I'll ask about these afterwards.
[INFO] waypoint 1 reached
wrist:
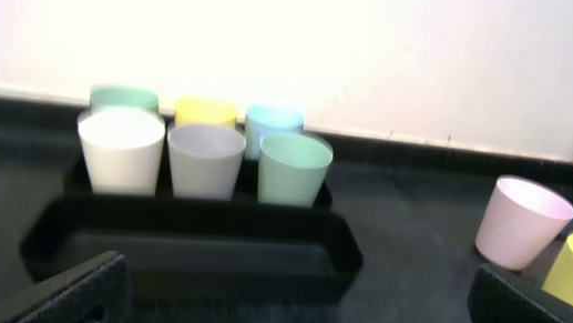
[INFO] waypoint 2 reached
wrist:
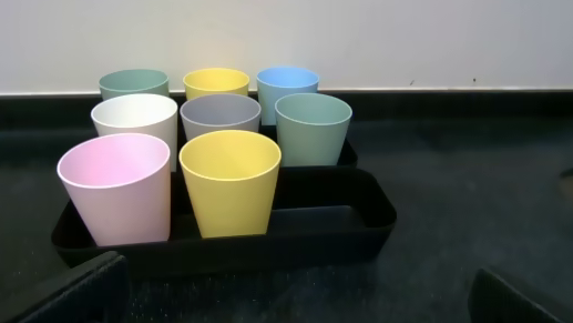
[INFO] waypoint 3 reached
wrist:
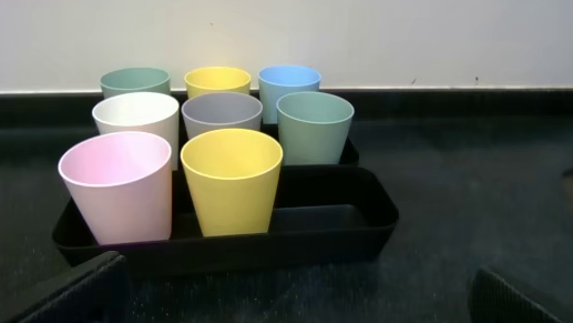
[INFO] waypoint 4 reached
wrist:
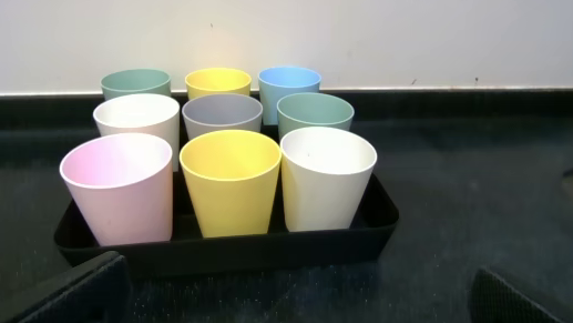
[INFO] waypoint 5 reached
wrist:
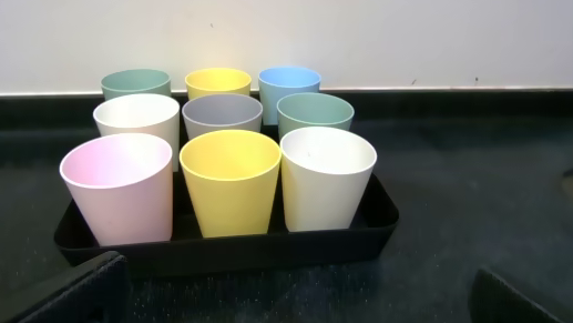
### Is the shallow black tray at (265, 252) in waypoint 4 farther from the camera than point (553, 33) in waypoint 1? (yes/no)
no

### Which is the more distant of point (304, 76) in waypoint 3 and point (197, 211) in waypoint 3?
point (304, 76) in waypoint 3

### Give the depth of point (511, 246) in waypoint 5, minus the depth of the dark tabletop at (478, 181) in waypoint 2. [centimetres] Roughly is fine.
-9 centimeters

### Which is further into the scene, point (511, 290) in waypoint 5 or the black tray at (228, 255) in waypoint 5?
the black tray at (228, 255) in waypoint 5

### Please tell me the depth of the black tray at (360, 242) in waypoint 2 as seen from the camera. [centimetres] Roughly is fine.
28 centimeters

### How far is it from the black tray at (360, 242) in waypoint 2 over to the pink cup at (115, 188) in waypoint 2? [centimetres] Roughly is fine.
18 centimeters

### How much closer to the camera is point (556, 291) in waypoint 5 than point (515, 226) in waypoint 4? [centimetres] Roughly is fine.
6 centimeters

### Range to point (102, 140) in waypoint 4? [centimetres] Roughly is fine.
27 centimeters

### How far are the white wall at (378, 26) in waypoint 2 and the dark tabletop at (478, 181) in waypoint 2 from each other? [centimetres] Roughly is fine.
23 centimeters

